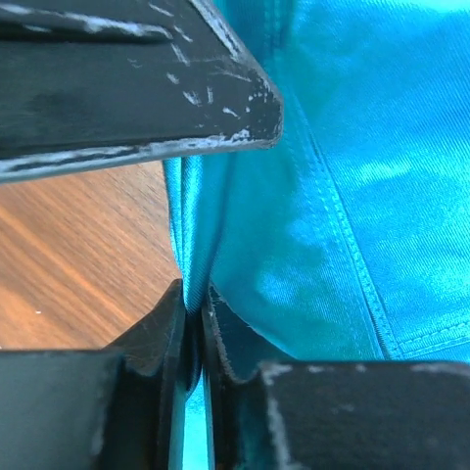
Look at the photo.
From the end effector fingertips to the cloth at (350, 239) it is 6 cm.
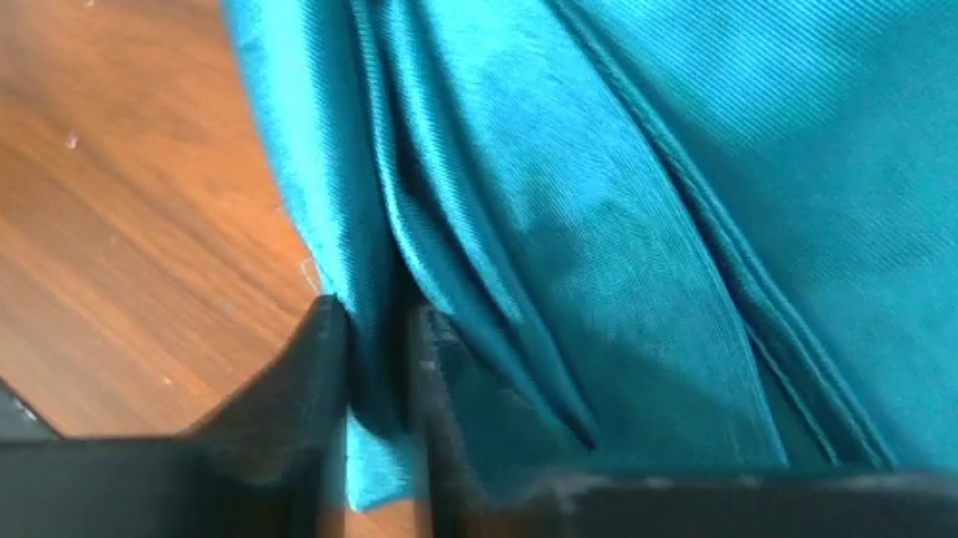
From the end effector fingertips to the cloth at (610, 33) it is 7 cm.
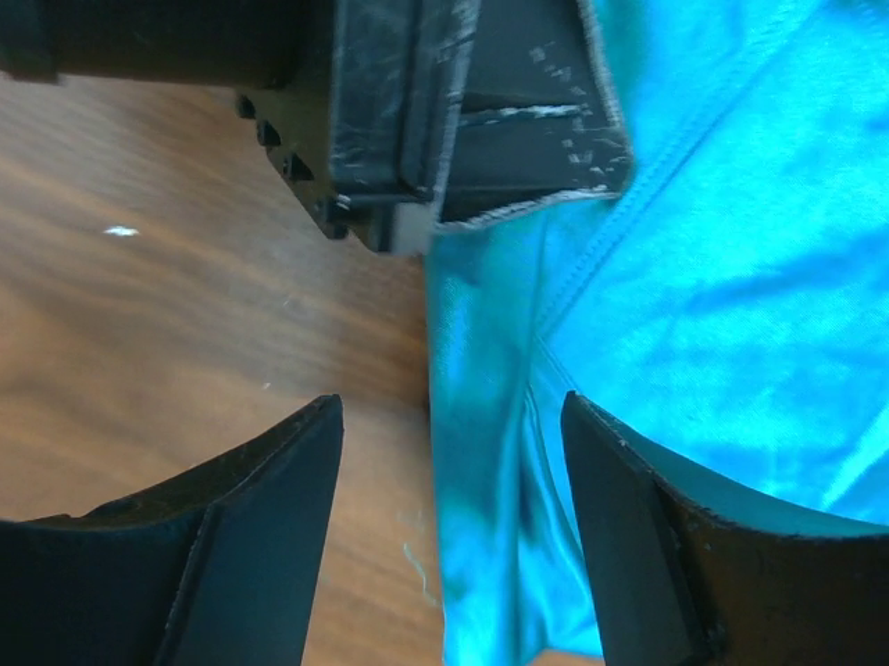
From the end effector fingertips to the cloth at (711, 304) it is 10 cm.
